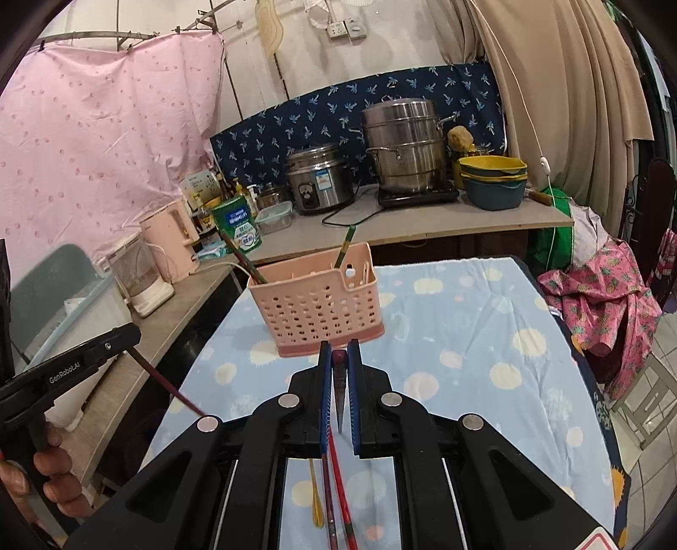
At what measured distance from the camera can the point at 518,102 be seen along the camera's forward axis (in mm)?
686

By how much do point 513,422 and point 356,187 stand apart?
120.8cm

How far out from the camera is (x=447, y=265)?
55.3cm

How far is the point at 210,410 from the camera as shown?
358 mm

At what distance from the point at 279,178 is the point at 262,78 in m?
0.590

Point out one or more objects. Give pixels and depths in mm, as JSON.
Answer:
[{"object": "pink perforated utensil basket", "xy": [317, 305], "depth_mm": 385}, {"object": "gold spoon", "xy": [315, 503], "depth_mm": 219}]

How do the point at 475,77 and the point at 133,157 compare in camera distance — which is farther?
the point at 475,77

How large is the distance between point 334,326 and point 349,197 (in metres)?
0.740

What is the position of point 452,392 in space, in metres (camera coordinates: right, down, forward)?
(0.148, 0.142, 0.302)

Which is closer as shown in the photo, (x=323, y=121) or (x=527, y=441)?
(x=527, y=441)

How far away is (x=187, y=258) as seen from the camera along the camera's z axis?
2.504ft

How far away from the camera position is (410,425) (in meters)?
0.061

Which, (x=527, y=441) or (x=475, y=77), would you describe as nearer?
(x=527, y=441)

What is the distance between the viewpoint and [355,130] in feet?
3.406

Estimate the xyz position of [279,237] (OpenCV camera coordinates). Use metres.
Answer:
(-0.215, -0.166, 0.906)

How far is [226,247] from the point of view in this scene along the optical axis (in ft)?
2.859

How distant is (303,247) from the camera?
0.774 metres

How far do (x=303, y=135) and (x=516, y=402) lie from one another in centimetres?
125.5
